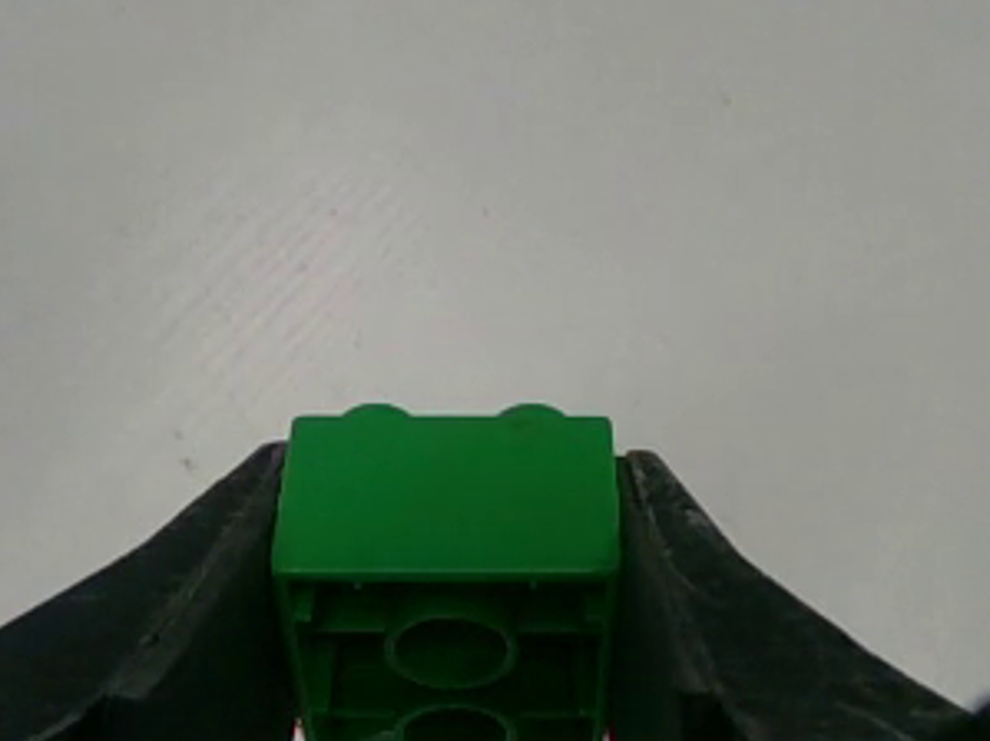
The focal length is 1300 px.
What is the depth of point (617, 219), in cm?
37.2
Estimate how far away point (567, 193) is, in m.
0.368
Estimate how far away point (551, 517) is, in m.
0.115
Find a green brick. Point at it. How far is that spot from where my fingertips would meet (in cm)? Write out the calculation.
Where the fingertips would meet: at (448, 478), depth ≈ 14.9 cm
Green brick: at (448, 544), depth ≈ 11.4 cm
Forward = object depth − fingertip depth = 11.4 − 14.9 = -3.5 cm
Right of the fingertips ≈ 0.1 cm
Down from the fingertips ≈ 0.2 cm
Total distance = √(forward² + right² + down²) = √((-3.5)² + 0.1² + 0.2²) = 3.5 cm
